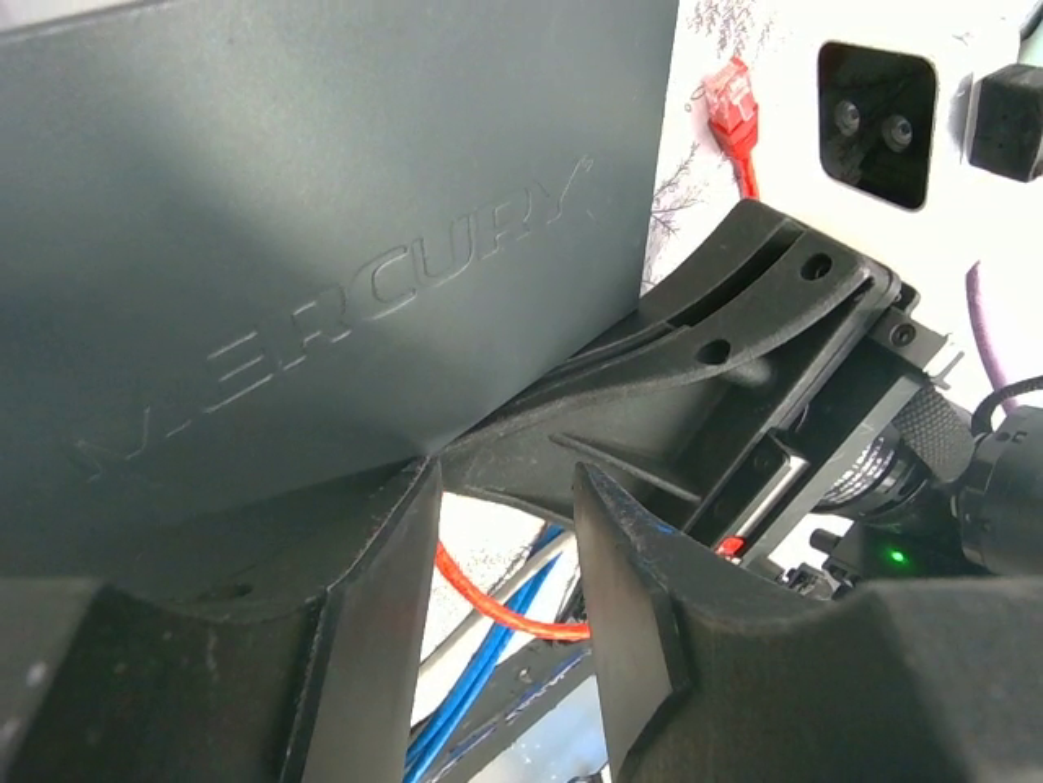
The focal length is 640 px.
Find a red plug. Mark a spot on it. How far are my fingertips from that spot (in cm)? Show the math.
Where the fingertips would meet: at (502, 475), depth ≈ 14.9 cm
Red plug: at (729, 93), depth ≈ 19.8 cm
Forward = object depth - fingertip depth = 19.8 - 14.9 = 4.9 cm
Right of the fingertips ≈ 7.0 cm
Down from the fingertips ≈ -11.3 cm
Straight-line distance = √(forward² + right² + down²) = √(4.9² + 7.0² + (-11.3)²) = 14.2 cm
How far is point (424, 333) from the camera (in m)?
0.13
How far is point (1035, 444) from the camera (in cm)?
18.7
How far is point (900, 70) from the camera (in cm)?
15.3
